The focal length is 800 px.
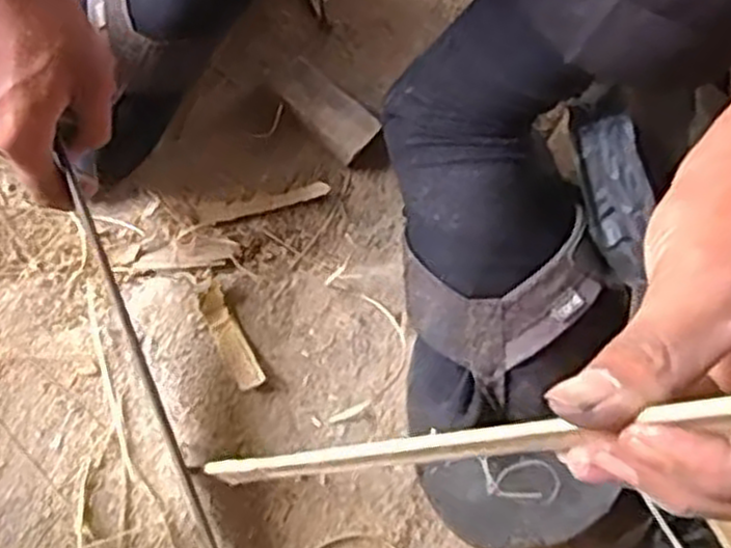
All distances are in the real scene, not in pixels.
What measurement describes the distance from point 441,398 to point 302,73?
9.05 inches

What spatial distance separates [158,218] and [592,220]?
24.5 cm

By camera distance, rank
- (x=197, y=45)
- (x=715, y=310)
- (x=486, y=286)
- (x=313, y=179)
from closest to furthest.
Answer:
1. (x=715, y=310)
2. (x=486, y=286)
3. (x=197, y=45)
4. (x=313, y=179)

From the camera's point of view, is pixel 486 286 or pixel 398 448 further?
pixel 486 286

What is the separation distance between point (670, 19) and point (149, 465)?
0.306m

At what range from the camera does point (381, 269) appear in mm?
488

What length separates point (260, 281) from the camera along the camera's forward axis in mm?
470

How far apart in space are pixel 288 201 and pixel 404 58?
143 mm

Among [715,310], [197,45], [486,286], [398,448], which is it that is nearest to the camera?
[715,310]

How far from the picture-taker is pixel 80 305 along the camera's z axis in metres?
0.434

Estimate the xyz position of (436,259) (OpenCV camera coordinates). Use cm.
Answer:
(3.3, -0.8, 43.0)

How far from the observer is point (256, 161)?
51.2cm

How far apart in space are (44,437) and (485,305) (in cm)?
23.3

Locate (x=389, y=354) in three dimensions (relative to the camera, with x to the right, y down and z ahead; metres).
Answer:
(0.010, 0.044, 0.464)

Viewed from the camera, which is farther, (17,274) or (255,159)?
(255,159)

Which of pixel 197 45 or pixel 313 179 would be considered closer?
pixel 197 45

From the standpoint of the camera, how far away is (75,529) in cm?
38.6

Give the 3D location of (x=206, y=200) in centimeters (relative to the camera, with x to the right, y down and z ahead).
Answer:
(-10.1, -4.6, 49.3)

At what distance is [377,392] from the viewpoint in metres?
0.455

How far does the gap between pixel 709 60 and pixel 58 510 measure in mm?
349

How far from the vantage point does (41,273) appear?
1.456ft

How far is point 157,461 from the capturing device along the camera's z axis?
411mm

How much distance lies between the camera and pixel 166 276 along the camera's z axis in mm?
458
